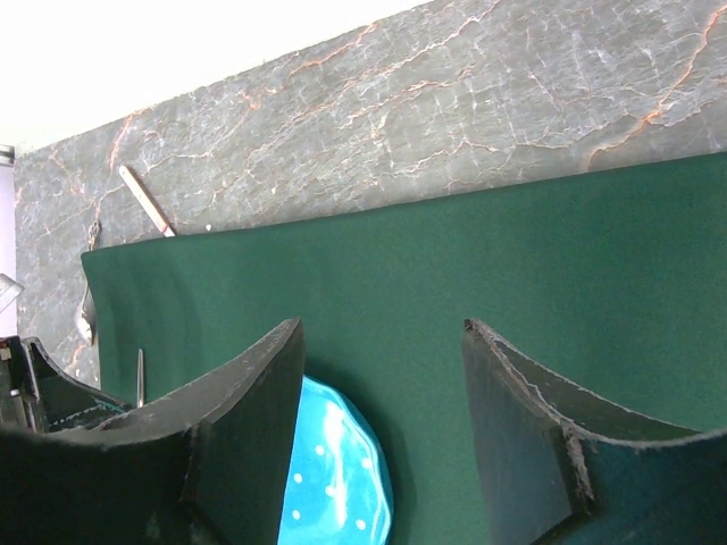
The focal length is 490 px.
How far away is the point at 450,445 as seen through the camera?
1.153 ft

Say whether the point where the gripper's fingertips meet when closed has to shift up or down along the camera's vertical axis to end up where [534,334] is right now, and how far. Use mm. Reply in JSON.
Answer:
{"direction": "down", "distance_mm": 23}

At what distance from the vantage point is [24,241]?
0.764 metres

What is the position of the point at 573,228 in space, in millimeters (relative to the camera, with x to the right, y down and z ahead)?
(129, -27, 296)

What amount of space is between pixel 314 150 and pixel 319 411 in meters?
0.224

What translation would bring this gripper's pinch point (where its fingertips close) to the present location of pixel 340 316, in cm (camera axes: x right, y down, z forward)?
(-2.4, 1.9, 25.7)

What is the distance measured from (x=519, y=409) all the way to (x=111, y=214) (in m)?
0.644

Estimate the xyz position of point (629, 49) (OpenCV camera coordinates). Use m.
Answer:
(0.163, -0.137, 0.291)

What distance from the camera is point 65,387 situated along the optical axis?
0.444 meters

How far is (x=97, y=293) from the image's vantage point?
0.599 meters

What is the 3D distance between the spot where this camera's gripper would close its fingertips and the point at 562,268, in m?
0.197

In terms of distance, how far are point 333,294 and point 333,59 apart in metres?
0.202

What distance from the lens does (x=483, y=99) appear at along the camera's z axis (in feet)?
1.133

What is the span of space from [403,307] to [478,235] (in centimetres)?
8.1

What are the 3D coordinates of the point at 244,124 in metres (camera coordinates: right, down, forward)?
(-0.116, -0.145, 0.487)

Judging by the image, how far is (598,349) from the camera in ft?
0.969

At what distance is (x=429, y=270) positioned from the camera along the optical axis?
1.173 feet

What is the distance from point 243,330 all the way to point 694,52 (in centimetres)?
40.8

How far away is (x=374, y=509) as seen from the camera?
0.373m

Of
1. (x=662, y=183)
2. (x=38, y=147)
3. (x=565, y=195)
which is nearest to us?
(x=662, y=183)

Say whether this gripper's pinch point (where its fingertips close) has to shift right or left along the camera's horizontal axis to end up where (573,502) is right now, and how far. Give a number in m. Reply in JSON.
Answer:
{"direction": "right", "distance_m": 0.021}

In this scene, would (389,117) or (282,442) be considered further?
(389,117)

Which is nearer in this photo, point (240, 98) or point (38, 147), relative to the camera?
point (240, 98)

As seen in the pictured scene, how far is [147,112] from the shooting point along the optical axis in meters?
0.581

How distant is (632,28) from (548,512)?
0.318m

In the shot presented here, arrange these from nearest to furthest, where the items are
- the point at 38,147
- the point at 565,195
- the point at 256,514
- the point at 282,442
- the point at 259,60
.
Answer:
the point at 256,514, the point at 282,442, the point at 565,195, the point at 259,60, the point at 38,147

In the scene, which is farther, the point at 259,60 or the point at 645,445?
the point at 259,60
